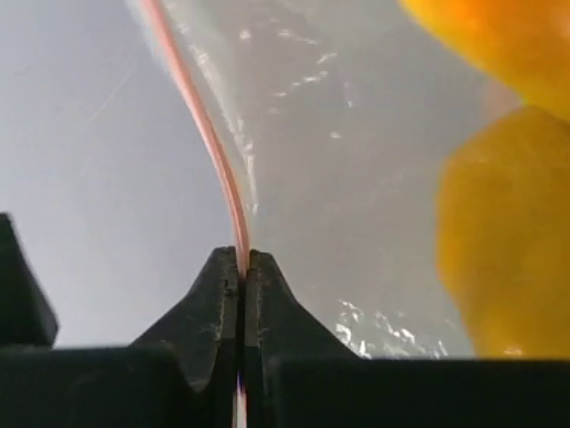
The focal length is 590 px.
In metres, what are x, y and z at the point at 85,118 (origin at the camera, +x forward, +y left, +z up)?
(0.544, 0.187, 0.089)

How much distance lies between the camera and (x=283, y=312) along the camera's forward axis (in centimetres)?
10.1

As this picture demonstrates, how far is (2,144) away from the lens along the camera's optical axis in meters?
0.537

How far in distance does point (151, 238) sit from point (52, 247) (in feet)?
0.327

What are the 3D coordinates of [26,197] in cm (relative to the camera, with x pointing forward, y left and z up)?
(56.1, 25.1, 1.6)

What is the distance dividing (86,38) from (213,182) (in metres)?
0.182

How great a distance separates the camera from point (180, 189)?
1.951 ft

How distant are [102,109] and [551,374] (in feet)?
1.811

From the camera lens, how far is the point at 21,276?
10.48 inches

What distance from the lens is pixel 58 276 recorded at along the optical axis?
59.6 centimetres

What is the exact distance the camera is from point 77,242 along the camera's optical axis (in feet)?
1.943

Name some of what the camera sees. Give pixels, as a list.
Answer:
- strip (177,79)

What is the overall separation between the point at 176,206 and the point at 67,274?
13.4cm

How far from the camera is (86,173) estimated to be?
0.565 metres

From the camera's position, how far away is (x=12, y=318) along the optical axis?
10.71 inches
